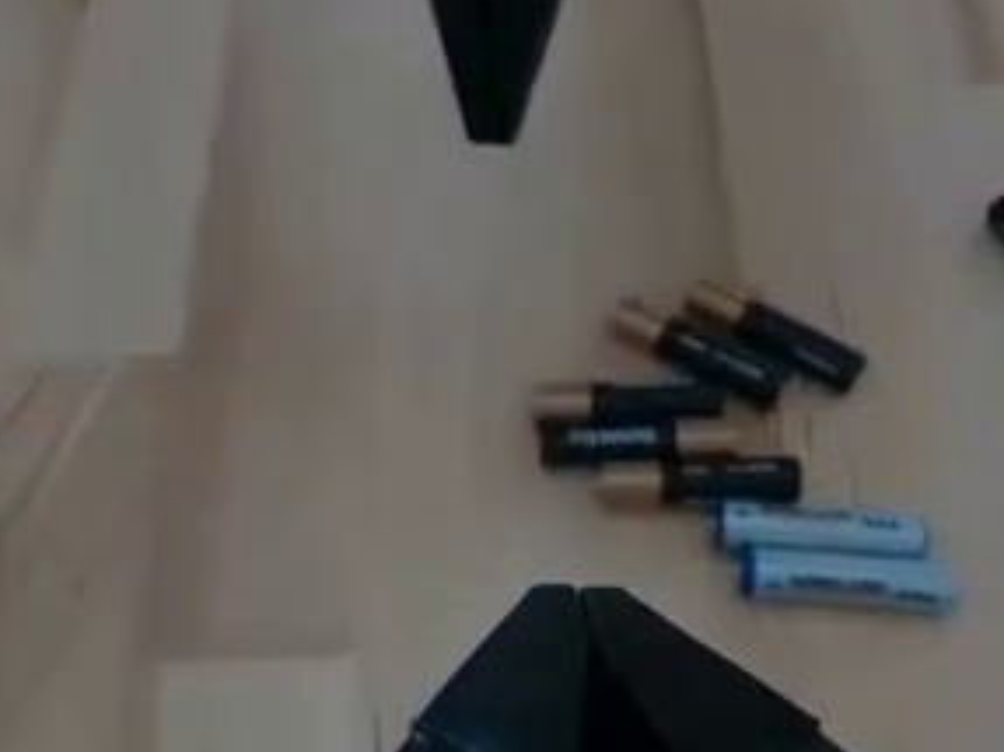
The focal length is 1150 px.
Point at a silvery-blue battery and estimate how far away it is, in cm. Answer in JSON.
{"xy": [785, 575], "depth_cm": 23.2}
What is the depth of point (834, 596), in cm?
23.7
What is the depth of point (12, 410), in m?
0.274
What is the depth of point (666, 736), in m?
0.074
